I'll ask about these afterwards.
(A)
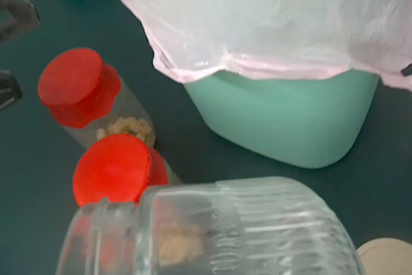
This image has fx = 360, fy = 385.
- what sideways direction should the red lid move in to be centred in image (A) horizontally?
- Right.
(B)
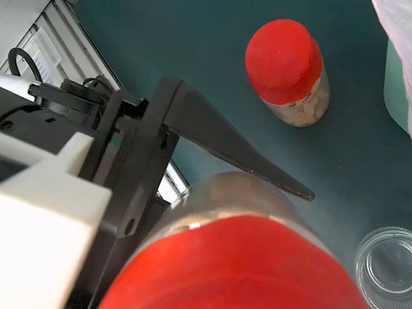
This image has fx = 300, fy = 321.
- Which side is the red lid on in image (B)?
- Right.
